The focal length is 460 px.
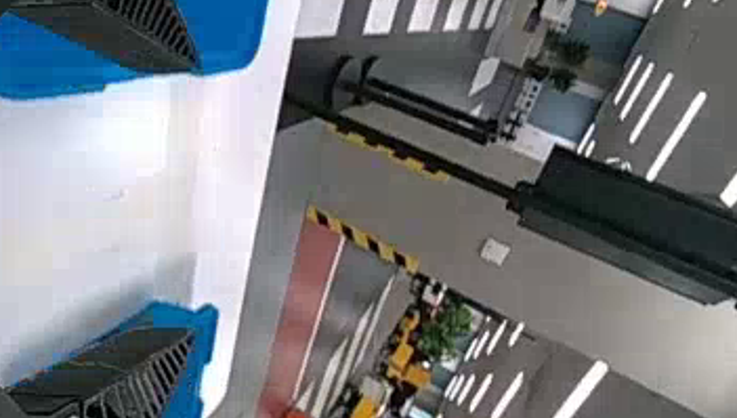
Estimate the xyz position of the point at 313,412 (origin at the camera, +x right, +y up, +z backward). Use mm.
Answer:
(-735, -2740, -6130)

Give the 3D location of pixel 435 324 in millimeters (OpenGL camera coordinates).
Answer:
(1523, -2628, -10398)

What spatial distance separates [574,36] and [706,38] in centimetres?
583.2

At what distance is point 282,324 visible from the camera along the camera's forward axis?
11.537ft

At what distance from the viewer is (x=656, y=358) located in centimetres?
234.6

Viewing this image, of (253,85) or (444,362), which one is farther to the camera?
(444,362)

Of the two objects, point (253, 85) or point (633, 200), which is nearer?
point (253, 85)

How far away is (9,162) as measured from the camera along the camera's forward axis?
0.334 m

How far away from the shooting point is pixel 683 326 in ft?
7.337

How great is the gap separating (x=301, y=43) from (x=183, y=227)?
5.470 ft

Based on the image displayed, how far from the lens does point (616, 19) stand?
11.215m

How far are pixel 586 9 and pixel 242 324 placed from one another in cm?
1208.9

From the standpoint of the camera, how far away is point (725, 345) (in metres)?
2.184

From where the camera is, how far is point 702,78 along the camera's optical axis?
5743 millimetres

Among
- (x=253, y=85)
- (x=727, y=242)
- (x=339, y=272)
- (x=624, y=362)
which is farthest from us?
(x=339, y=272)

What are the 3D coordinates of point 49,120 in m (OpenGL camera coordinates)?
(-0.249, 0.069, -0.347)

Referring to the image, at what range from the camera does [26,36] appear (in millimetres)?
271

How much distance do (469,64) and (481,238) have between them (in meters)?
3.806

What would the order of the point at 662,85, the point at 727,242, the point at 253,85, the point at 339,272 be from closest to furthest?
the point at 253,85
the point at 727,242
the point at 339,272
the point at 662,85

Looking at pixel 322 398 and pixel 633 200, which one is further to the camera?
pixel 322 398

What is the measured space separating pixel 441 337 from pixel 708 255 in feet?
30.163

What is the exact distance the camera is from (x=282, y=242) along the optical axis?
2.837 m

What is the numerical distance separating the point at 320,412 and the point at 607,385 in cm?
396.1
